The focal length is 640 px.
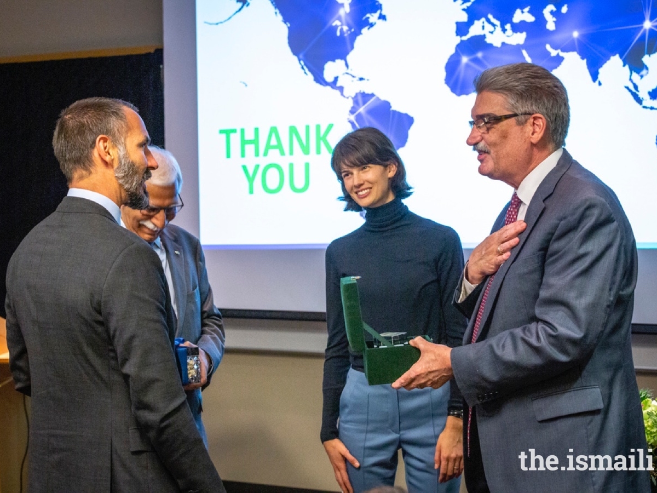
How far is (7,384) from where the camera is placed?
2657 millimetres

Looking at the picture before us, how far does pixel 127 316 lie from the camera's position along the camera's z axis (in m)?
1.37

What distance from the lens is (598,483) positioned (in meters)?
1.41

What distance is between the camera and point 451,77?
9.59 feet

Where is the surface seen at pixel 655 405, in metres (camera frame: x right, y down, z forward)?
(0.92, 0.45, 1.80)

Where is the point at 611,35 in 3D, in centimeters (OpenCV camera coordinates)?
(118, -88, 266)

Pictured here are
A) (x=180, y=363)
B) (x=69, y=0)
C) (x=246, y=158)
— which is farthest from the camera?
(x=69, y=0)

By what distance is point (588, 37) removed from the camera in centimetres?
269

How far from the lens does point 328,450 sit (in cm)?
205

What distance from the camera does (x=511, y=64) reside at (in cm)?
167

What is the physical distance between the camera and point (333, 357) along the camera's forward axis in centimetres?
214

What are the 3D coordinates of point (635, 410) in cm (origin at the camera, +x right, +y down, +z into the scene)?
(72, 38, 149)

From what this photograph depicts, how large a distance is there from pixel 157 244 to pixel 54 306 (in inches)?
29.3

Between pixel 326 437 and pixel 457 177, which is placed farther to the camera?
pixel 457 177

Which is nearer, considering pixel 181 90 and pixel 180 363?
pixel 180 363

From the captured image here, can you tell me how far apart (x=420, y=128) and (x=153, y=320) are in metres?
1.92

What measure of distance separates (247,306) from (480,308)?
1882mm

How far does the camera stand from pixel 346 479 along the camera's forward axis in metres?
2.00

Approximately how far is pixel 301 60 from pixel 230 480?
235 cm

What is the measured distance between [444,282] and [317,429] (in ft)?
5.86

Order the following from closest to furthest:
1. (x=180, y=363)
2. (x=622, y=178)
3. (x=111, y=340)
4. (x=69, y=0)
(x=111, y=340) < (x=180, y=363) < (x=622, y=178) < (x=69, y=0)

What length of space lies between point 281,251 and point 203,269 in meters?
0.93

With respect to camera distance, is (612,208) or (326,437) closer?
(612,208)
